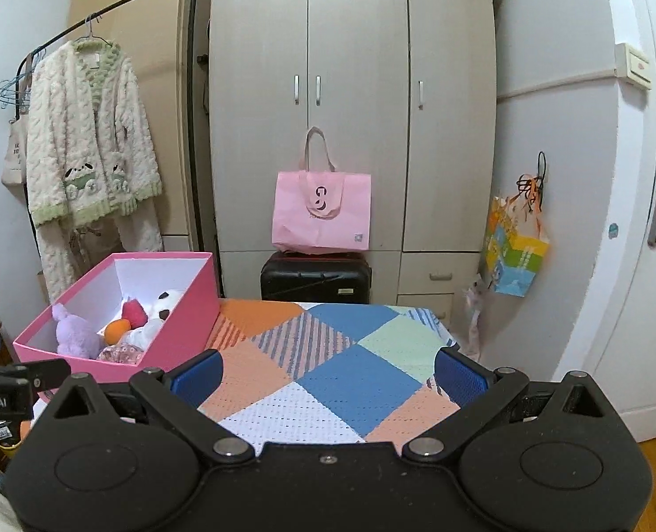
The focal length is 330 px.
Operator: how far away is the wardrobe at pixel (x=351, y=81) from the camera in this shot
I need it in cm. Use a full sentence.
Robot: From where the picture was taken, the wardrobe at pixel (x=351, y=81) is about 101.0 cm away.
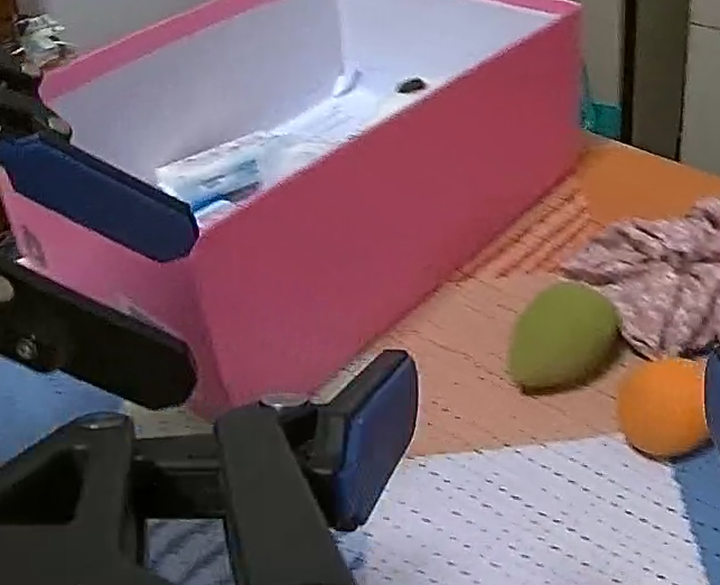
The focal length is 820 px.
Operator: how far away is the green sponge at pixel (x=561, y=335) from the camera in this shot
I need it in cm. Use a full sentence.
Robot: From where the picture was taken, the green sponge at pixel (x=561, y=335) is about 35.6 cm away.
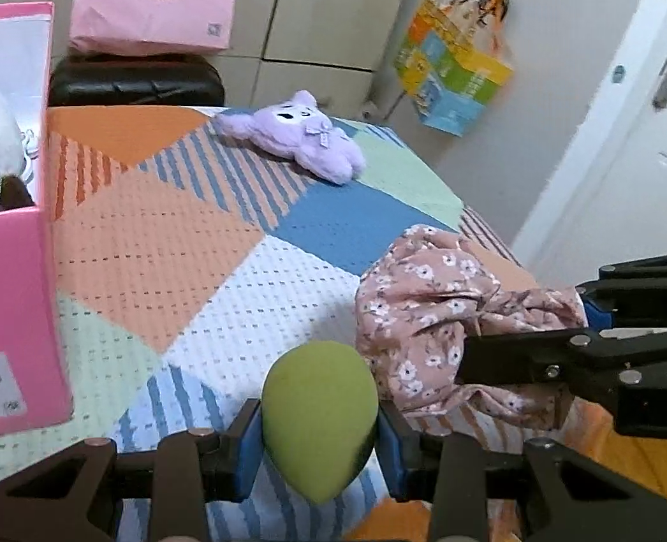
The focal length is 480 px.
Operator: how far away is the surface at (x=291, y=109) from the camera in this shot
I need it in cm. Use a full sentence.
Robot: From where the picture was taken, the surface at (x=291, y=109) is about 39.1 cm away.
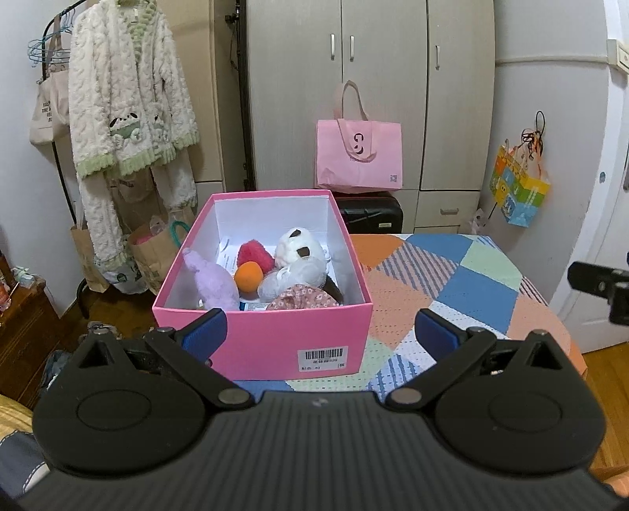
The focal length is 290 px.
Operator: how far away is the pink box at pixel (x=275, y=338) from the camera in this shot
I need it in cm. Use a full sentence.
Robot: From where the picture was taken, the pink box at pixel (x=275, y=338) is about 26.0 cm away.
